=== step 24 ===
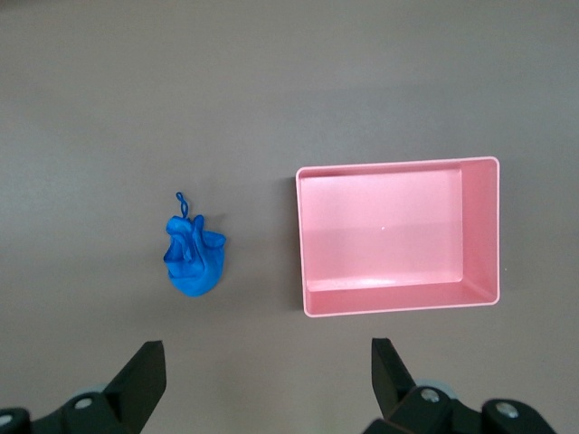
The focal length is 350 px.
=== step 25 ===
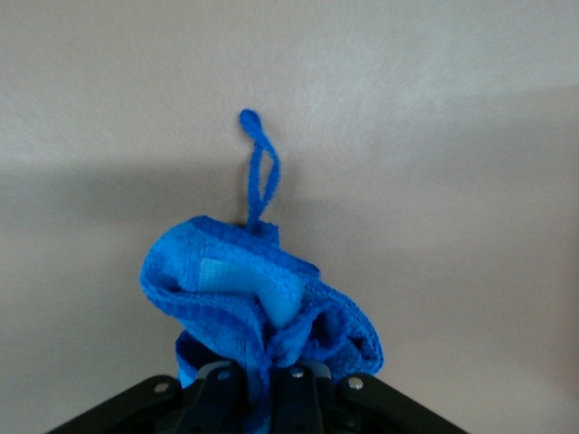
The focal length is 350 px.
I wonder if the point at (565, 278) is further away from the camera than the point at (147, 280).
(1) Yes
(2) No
1
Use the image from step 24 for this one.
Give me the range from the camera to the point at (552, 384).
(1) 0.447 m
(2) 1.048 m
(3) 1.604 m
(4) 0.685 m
4
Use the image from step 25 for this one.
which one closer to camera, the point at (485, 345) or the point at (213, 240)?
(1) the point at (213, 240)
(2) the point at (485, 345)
1
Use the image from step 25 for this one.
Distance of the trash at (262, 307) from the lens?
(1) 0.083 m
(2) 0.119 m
2
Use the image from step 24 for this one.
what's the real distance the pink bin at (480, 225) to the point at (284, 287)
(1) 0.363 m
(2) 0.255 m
1
